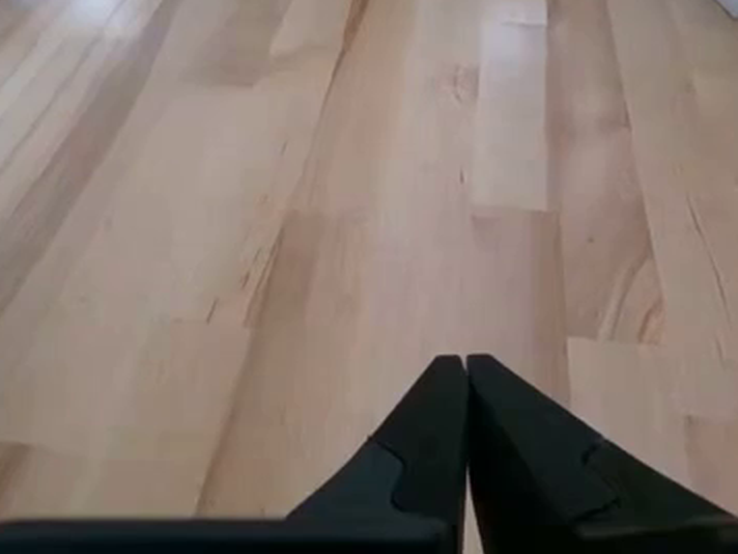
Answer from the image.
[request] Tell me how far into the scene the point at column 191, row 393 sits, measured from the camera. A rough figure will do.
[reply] 29 cm
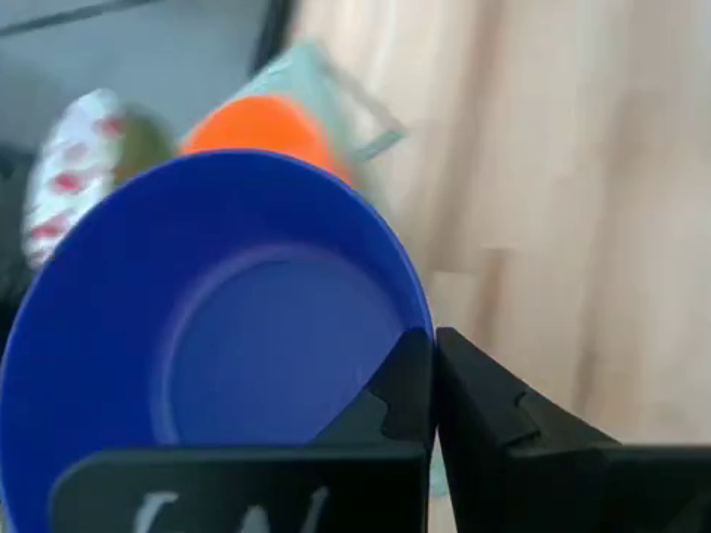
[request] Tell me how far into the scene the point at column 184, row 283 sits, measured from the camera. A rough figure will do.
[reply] 16 cm
